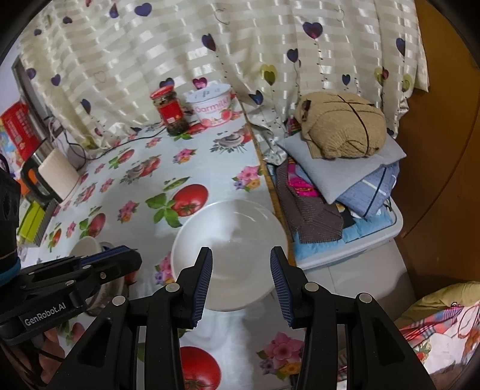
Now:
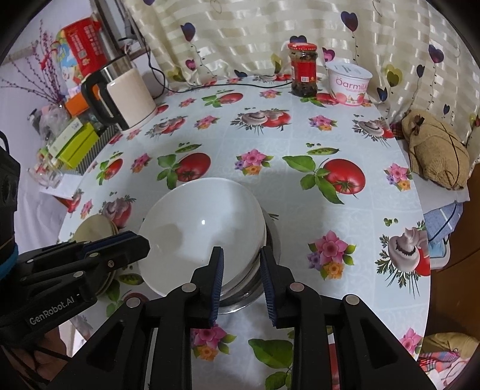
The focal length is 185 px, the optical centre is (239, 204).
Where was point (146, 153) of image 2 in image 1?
[73, 220]
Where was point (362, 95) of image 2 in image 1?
[226, 110]
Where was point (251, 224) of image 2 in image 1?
hidden
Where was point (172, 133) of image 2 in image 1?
[87, 200]
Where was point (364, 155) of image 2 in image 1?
[213, 172]
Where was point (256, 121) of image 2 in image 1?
[136, 174]
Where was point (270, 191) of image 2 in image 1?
[134, 231]
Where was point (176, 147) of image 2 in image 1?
[89, 211]
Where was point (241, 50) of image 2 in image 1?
[128, 109]
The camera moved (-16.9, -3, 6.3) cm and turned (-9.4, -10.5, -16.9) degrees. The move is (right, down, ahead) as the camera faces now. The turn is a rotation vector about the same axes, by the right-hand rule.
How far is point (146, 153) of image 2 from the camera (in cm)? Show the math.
In image 1: (73, 220)
Lens distortion: too large to triangulate
Depth by eye ~ 36.7 cm
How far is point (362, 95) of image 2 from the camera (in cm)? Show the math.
In image 1: (226, 110)
Lens distortion: too large to triangulate
Depth by eye ~ 30.1 cm
